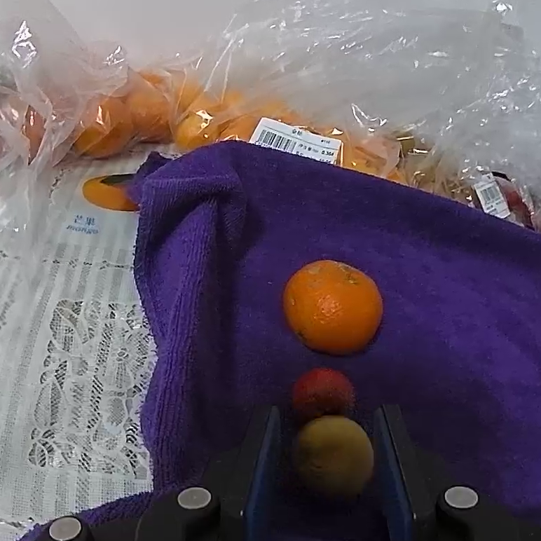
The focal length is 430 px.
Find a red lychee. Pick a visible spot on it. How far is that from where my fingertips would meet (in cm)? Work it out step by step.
Where the fingertips would meet: pixel (325, 418), depth ≈ 13.1 cm
Red lychee: pixel (323, 392), depth ≈ 14.6 cm
Ahead = object depth − fingertip depth = 14.6 − 13.1 = 1.5 cm
Right of the fingertips ≈ -0.1 cm
Down from the fingertips ≈ -0.5 cm
Distance = √(ahead² + right² + down²) = √(1.5² + (-0.1)² + (-0.5)²) = 1.6 cm
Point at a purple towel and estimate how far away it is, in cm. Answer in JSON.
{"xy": [474, 269], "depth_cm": 27.8}
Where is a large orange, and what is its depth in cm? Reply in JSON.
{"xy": [333, 306], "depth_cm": 16.8}
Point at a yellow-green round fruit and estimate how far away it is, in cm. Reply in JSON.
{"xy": [333, 455], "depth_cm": 11.9}
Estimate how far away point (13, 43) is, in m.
0.111
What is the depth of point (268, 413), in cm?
11.0
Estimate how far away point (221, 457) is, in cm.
9.3
